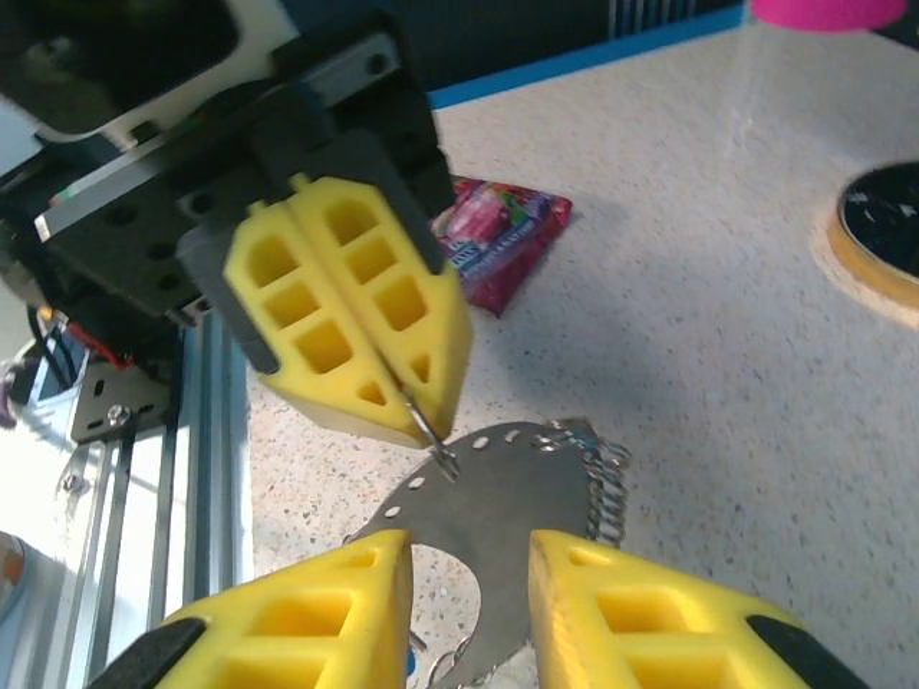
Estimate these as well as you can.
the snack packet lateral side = right
